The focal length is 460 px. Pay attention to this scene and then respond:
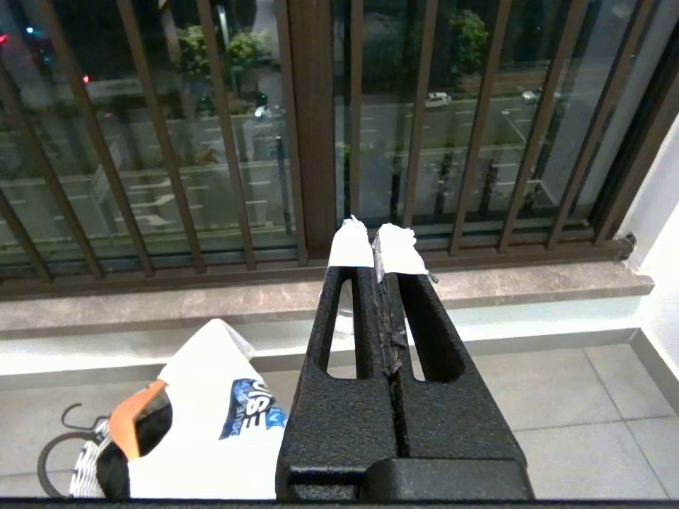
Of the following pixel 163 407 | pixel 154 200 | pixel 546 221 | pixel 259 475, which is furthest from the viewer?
pixel 546 221

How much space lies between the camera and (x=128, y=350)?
1.199 m

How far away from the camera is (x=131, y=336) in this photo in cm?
115.8

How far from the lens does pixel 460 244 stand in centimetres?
113.2

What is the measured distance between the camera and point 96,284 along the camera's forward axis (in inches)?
43.84

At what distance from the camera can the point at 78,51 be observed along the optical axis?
781 millimetres

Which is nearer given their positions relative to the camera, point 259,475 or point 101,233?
point 259,475

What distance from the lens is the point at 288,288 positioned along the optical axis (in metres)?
1.148

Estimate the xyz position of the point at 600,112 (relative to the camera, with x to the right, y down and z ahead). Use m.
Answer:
(0.538, -0.292, 0.947)

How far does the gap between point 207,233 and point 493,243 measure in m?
0.706

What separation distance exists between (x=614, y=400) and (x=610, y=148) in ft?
2.111

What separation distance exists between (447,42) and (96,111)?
0.660 m

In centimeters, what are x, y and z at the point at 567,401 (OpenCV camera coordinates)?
(59.0, 37.9, 118.9)

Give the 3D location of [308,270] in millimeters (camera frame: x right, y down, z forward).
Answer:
(-78, 38, 1136)

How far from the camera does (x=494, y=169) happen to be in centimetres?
102.5

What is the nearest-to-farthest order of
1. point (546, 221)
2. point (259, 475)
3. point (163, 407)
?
point (259, 475) → point (163, 407) → point (546, 221)

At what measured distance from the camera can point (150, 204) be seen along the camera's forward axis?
1.023 metres

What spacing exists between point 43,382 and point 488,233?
4.115ft

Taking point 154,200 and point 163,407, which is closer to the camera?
point 163,407

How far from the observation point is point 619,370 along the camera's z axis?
125.1cm

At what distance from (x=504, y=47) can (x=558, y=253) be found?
543 millimetres

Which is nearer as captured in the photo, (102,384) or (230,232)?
(230,232)

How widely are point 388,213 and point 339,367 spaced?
0.472 meters
